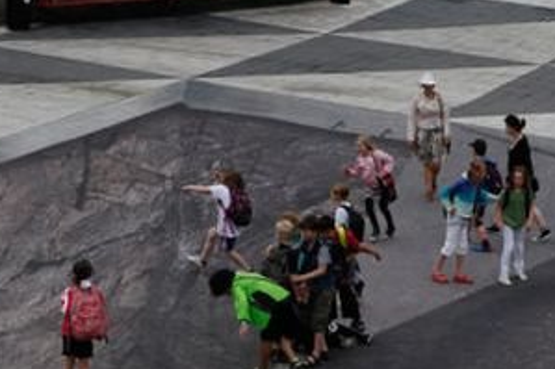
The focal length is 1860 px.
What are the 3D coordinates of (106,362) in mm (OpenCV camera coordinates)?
(-1528, 1595, 16650)

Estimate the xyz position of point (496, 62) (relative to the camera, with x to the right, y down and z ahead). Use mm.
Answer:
(3668, -2051, 31104)

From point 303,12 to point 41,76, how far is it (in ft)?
29.3

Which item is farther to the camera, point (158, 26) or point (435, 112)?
point (158, 26)

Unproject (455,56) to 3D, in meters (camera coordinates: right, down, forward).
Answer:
(3.02, -2.17, 31.53)

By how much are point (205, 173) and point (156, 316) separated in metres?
5.22

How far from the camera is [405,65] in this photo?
30.3 m

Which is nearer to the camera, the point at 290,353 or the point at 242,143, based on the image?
the point at 290,353

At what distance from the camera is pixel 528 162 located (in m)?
20.2

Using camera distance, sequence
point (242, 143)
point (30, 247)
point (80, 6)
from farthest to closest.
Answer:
point (80, 6)
point (242, 143)
point (30, 247)

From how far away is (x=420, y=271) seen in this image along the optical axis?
64.2ft

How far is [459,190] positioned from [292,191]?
4.04 meters

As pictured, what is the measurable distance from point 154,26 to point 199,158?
9580mm

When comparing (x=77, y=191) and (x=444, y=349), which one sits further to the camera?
(x=77, y=191)

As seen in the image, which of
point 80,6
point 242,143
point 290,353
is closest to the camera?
point 290,353

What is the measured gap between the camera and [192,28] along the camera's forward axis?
32723 mm

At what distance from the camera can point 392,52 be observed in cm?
3157

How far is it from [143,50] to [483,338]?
1368 centimetres

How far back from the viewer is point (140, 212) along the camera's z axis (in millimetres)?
21155

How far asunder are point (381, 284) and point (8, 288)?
381 centimetres

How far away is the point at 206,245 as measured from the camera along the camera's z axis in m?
19.1

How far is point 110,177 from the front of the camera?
22.5 meters

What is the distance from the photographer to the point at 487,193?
18.9 meters
